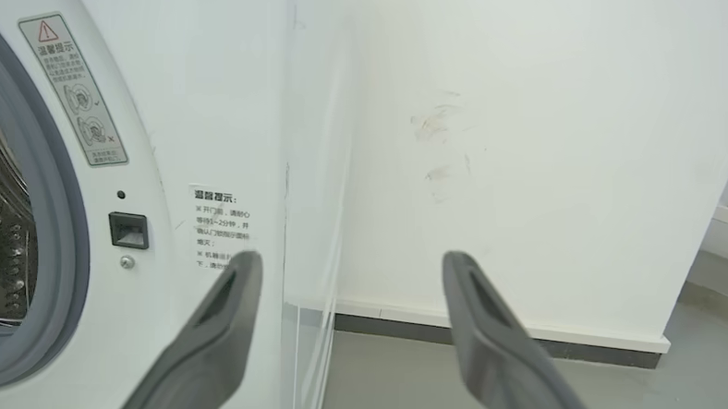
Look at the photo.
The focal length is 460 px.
[request] Distance to pixel (x=697, y=308) exceeds distance to pixel (x=376, y=129) by how much (inches)? Return JSON.
[reply] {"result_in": 13.3}
[request] how far is it pixel (x=293, y=40) to pixel (x=661, y=318)
Report lengths in inches. Return JSON.
[reply] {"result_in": 38.8}
[request] distance camera pixel (x=539, y=315)
Report lengths in inches. Return JSON.
[reply] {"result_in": 37.0}
[request] How far is pixel (x=628, y=372) from where the picture was taken (inches)? Return JSON.
[reply] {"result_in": 36.6}
